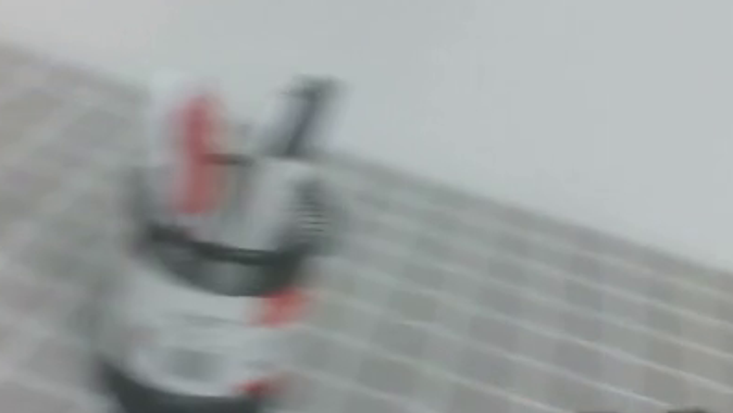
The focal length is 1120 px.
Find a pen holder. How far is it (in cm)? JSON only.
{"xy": [202, 302], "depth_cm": 45.4}
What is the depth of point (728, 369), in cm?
64.0
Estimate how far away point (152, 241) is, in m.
0.455
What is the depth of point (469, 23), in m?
0.723
